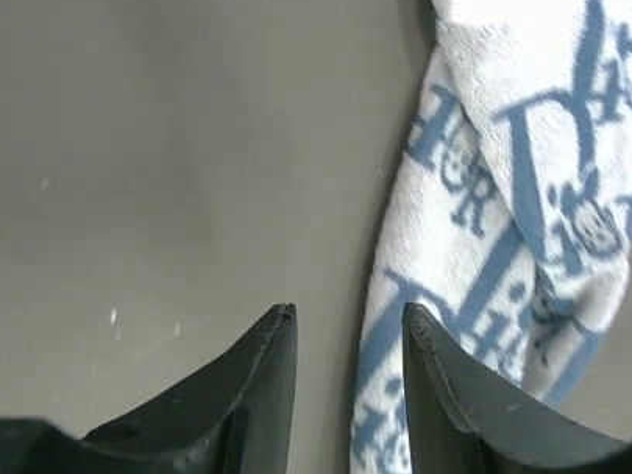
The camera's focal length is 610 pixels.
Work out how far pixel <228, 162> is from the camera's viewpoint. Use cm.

18.4 cm

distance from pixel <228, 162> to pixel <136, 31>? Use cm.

4.4 cm

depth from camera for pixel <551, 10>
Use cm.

19.8 cm

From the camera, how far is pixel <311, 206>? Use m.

0.203 m

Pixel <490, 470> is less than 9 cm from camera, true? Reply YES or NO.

YES

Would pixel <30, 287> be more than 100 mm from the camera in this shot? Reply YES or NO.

YES

